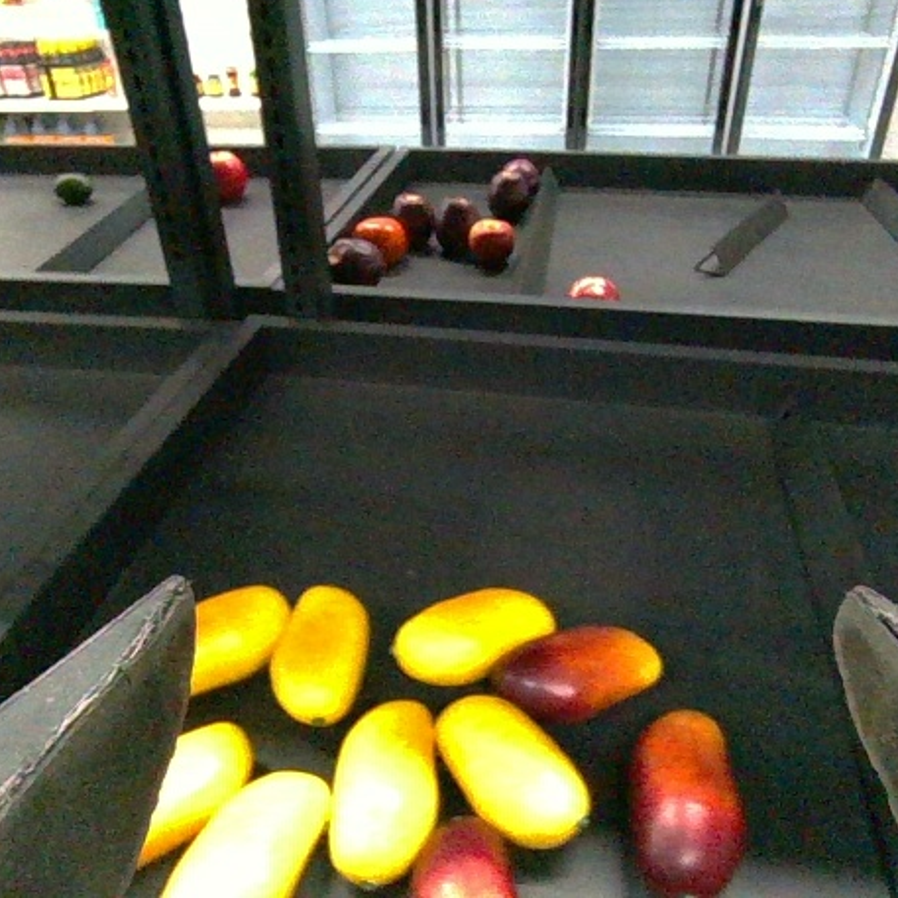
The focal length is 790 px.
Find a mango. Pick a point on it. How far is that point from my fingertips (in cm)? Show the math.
Where the fingertips would meet: pixel (512, 611), depth ≈ 10.0 cm
Mango: pixel (456, 637), depth ≈ 54.3 cm
Forward = object depth - fingertip depth = 54.3 - 10.0 = 44.3 cm
Right of the fingertips ≈ -0.4 cm
Down from the fingertips ≈ 11.7 cm
Straight-line distance = √(forward² + right² + down²) = √(44.3² + (-0.4)² + 11.7²) = 45.8 cm
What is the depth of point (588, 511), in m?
0.735
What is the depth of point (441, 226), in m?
1.238
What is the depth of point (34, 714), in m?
0.073
